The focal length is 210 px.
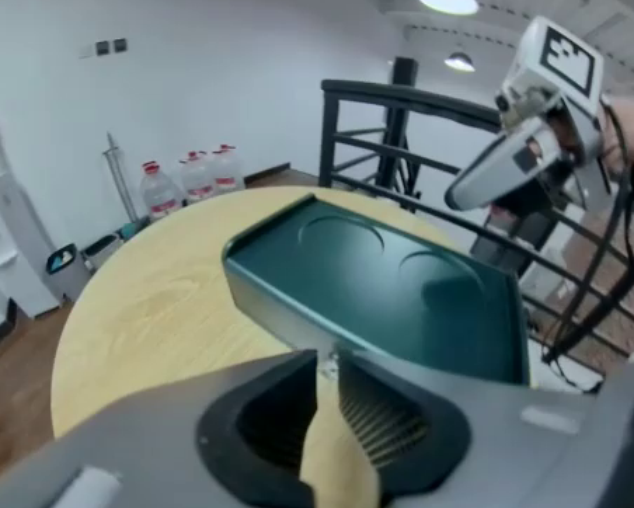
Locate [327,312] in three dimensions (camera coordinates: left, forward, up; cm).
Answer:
(-0.7, 13.8, -3.9)

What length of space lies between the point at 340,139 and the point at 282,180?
1596 mm

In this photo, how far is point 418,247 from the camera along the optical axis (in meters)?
0.189

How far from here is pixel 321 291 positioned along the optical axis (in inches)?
5.95

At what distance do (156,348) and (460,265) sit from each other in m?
0.298

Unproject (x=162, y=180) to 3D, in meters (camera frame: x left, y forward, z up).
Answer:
(1.108, 1.259, 0.520)

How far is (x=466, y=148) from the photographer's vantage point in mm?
2571

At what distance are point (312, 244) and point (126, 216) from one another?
1.780 m

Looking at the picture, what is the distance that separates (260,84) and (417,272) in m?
2.268

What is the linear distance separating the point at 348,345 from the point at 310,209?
0.147 metres

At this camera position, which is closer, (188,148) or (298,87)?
(188,148)

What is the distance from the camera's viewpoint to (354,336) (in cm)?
12.7

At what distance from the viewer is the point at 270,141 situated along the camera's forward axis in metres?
2.059

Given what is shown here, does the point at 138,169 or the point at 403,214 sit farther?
the point at 138,169

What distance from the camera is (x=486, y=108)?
45.4 cm

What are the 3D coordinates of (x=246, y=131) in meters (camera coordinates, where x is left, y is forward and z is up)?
(0.680, 1.782, 1.171)

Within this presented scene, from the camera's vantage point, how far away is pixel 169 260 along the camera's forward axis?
0.253m

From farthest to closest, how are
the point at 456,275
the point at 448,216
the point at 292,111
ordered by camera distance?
the point at 292,111, the point at 448,216, the point at 456,275

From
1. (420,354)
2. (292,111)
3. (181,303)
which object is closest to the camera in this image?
(420,354)

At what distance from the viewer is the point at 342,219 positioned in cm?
21.8

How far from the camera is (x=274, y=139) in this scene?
2096 mm

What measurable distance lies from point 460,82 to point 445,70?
465 millimetres
